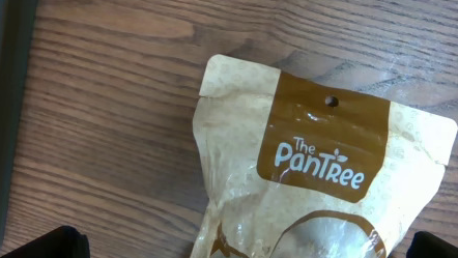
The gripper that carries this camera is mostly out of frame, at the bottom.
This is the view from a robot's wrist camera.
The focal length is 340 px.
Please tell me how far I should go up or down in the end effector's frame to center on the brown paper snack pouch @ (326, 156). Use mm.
Move 23 millimeters down.
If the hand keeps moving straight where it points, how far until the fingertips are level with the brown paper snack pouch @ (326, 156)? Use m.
The brown paper snack pouch @ (326, 156): 0.088 meters.
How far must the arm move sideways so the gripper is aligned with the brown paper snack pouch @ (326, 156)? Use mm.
46 millimeters right or so.
